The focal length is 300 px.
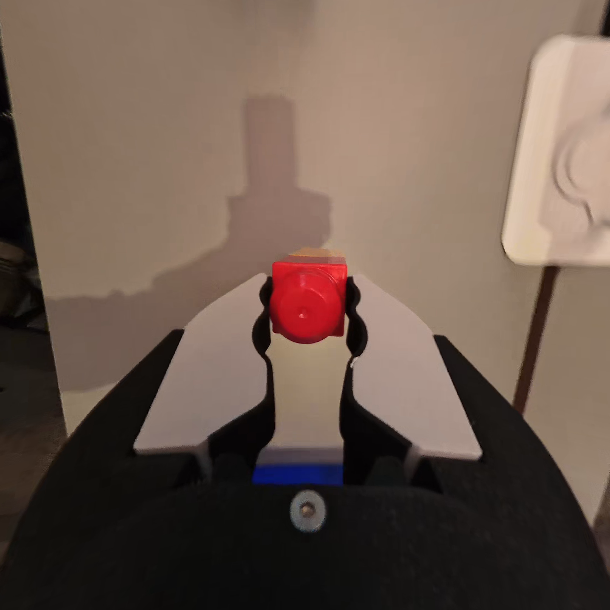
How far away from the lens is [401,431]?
6.6 centimetres

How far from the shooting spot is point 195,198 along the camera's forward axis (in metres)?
0.33

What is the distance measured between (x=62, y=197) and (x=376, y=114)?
13.29 inches

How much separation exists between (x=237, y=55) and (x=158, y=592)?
0.38 m

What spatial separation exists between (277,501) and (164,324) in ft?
1.14

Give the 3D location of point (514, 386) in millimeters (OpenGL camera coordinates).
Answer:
(282, -108, -404)

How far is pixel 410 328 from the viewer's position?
95 mm

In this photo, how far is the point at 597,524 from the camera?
1.47 meters

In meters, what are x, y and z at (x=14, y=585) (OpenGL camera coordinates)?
(-0.042, -0.040, -0.045)

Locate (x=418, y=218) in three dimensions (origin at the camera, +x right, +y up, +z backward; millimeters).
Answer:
(130, 99, -342)

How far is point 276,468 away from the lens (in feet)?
1.34

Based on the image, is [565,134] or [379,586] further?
[565,134]

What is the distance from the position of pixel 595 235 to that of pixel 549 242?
0.06m

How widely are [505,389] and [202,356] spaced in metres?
0.45

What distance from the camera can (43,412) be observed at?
1194 millimetres

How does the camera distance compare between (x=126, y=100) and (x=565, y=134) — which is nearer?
(x=126, y=100)

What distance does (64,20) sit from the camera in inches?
11.07

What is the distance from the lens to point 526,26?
0.30 meters

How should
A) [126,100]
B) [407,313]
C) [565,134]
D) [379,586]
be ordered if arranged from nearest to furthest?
[379,586], [407,313], [126,100], [565,134]

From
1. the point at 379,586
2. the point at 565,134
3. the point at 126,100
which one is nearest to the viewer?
the point at 379,586

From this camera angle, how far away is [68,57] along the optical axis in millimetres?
289

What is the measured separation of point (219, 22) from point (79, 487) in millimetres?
381

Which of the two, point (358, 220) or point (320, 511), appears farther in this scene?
point (358, 220)
